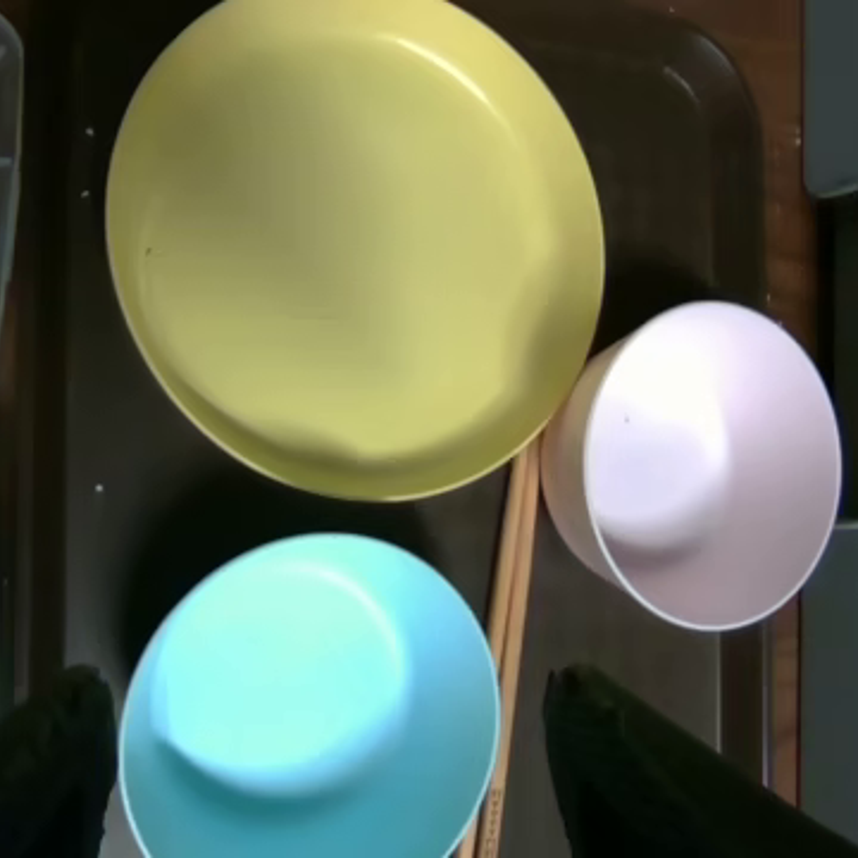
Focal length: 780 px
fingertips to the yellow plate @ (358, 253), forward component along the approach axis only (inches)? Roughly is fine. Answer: approximately 9 in
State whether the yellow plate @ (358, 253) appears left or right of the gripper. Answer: right
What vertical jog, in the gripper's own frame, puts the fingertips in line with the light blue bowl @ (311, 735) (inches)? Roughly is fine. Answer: down: 6 in
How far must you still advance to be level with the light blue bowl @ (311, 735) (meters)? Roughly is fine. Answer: approximately 0.13 m
